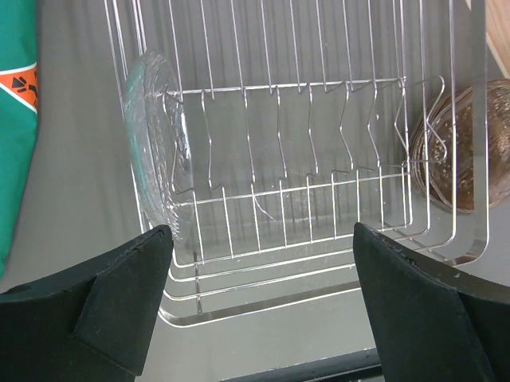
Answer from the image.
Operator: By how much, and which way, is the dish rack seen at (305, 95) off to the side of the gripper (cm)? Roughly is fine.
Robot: Centering the tool tip on the dish rack seen at (305, 95) calls for a sideways translation of 5cm right.
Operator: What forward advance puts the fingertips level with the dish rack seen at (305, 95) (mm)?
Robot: The approach depth from the fingertips to the dish rack seen at (305, 95) is about 230mm.
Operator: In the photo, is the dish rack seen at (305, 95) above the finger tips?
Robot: Yes.
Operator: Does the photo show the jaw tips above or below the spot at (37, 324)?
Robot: The jaw tips appear above the spot at (37, 324) in the photo.
